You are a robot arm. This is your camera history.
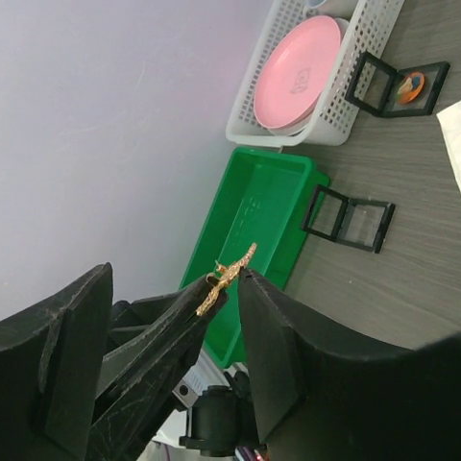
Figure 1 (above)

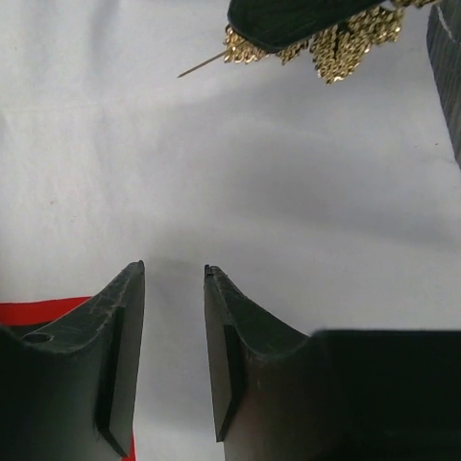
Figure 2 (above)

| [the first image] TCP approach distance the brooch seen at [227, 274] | 1.2 cm |
